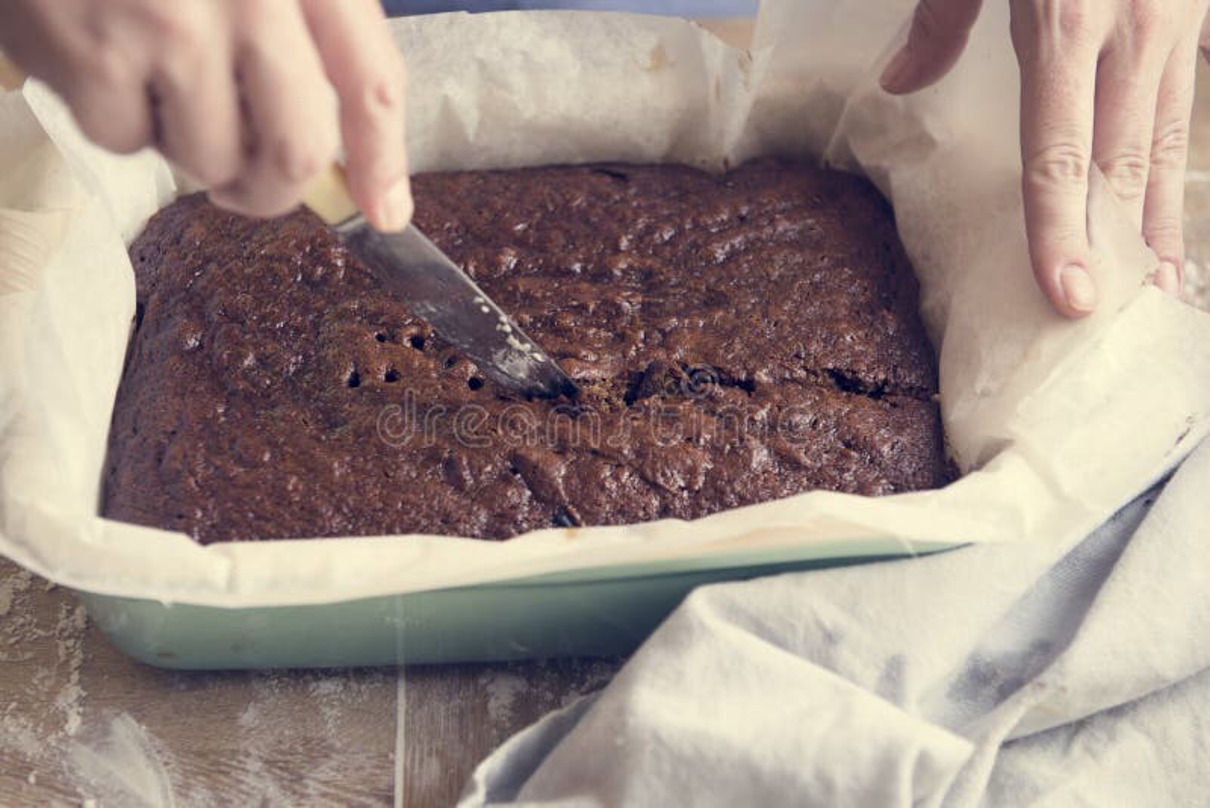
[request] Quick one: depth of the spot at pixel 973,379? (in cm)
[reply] around 54.1 cm
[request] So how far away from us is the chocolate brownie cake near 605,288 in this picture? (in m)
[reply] around 0.567 m
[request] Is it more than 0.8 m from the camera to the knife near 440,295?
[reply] no
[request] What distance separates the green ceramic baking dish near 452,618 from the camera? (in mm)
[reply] around 497 mm
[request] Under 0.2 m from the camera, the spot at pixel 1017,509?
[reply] no
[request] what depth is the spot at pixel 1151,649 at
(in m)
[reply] around 0.505 m
